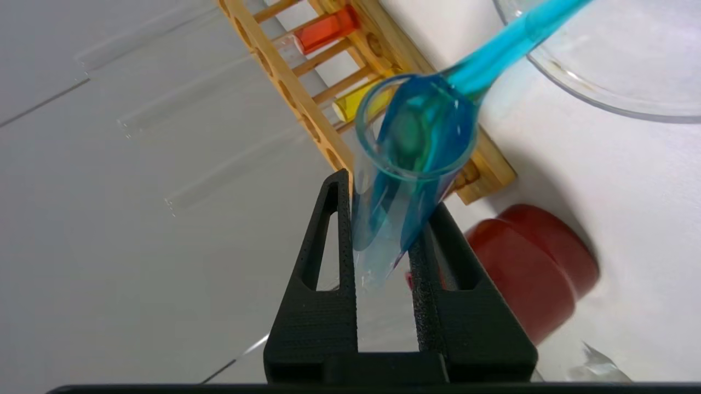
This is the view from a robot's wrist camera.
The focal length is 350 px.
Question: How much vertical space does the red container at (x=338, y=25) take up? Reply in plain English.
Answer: Its top is 5.9 centimeters up.

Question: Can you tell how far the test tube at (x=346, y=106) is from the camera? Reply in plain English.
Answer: Around 23.5 centimeters.

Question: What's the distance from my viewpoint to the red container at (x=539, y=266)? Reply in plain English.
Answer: Estimated at 19.7 centimeters.

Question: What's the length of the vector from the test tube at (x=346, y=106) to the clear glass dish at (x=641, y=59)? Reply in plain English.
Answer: The distance is about 15.3 centimeters.

